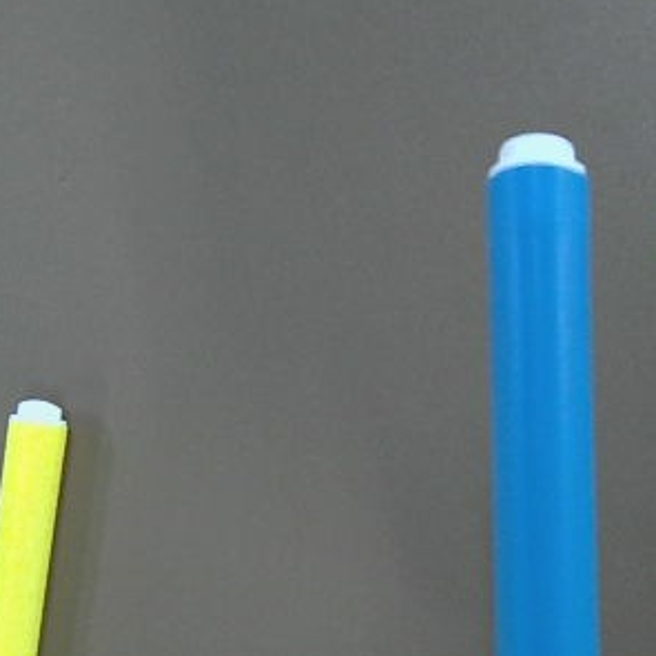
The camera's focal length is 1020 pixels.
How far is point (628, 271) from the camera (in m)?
0.264
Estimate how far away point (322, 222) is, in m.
0.286
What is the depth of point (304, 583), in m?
0.279
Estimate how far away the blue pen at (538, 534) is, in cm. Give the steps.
Physical size ~ 1.4 cm
Edge pixels: (494, 535), (594, 533)
Size in pixels = sqrt((594 - 494)**2 + (535 - 533)**2) = 100 px
Depth = focal length * physical size / size in pixels = 1020 * 1.4 / 100 = 14.3 cm
